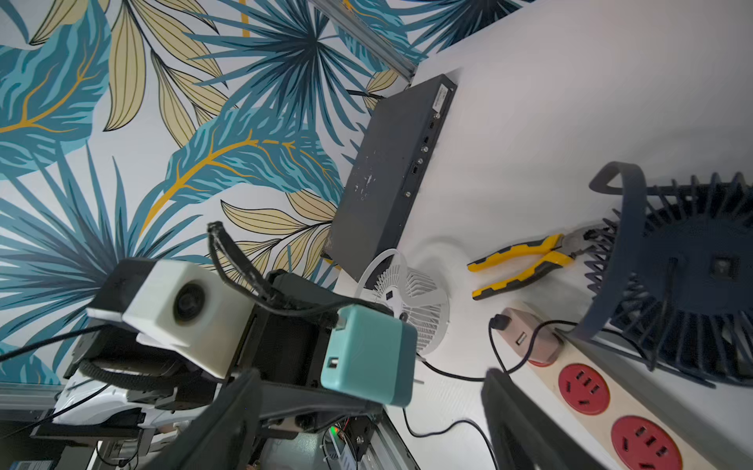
Along the tool axis, the power strip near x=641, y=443 sits beyond the tool tip by 4.8 cm.
Looking down the gripper's axis, the fingertips are behind the teal adapter by 3.0 cm.
In the wrist camera view, aligning the jaws with the power strip takes a move of 19.9 cm right and 12.9 cm down.
The TCP must translate sideways to align with the teal adapter, by 0.1 cm left.
